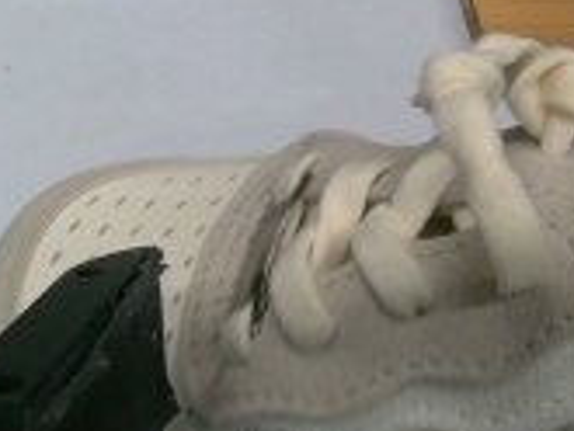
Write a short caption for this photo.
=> A close-up of a pale shoe with thick cream laces, with a dark gripper finger in front of it.
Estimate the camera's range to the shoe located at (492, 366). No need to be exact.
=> Somewhere near 9 cm.
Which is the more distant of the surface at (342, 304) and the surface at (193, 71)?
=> I think the surface at (193, 71).
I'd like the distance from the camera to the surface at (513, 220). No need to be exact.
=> Depth: 9 cm.
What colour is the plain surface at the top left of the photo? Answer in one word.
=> White
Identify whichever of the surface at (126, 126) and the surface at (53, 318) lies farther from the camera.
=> The surface at (126, 126) is further away.
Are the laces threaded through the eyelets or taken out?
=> The laces are threaded through the eyelets.
